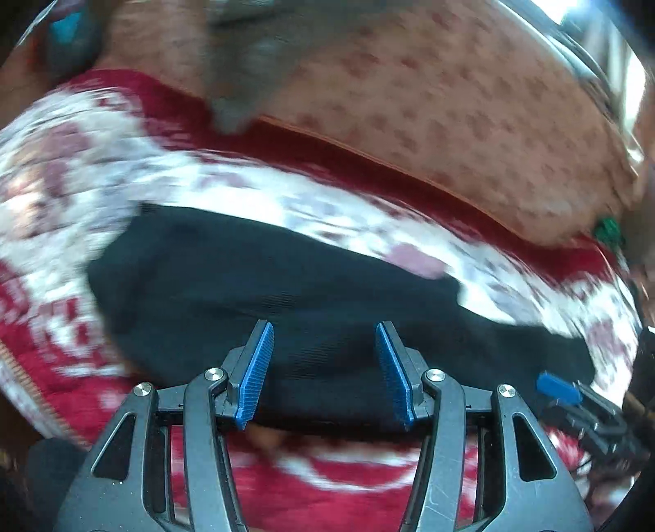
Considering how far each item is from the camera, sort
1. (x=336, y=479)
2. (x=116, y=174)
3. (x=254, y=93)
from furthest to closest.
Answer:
(x=254, y=93)
(x=116, y=174)
(x=336, y=479)

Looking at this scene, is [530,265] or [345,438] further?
[530,265]

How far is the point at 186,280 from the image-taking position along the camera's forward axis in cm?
15.3

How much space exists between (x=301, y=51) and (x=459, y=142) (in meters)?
0.327

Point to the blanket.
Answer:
[61,172]

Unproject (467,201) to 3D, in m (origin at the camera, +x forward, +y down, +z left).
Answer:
(0.427, -0.130, -0.282)

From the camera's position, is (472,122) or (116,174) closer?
(116,174)

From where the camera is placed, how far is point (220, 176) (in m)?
0.293

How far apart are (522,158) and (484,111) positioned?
0.474 ft

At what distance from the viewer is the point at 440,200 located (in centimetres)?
41.8

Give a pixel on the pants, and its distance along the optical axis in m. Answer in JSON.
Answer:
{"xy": [287, 303], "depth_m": 0.162}

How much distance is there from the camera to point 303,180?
0.324 metres

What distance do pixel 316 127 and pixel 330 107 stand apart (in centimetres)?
4.4

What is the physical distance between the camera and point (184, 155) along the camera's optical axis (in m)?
0.323

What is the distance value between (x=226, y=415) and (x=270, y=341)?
55mm

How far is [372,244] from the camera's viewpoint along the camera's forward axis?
271 millimetres

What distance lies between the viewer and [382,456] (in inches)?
5.64

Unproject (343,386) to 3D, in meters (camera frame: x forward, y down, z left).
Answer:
(0.139, 0.071, -0.012)

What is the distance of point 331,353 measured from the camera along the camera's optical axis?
0.482ft
